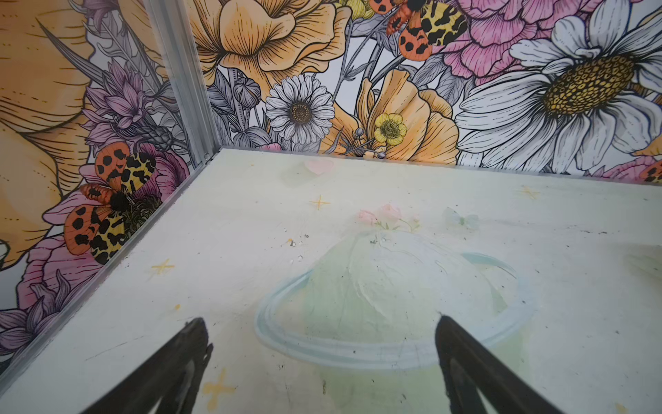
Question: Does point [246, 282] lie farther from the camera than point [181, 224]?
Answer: nope

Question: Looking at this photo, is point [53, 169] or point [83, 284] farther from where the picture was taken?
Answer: point [83, 284]

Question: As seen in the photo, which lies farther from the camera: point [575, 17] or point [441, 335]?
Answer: point [575, 17]

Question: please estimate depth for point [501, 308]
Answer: 223 mm

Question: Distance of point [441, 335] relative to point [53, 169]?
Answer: 380 mm

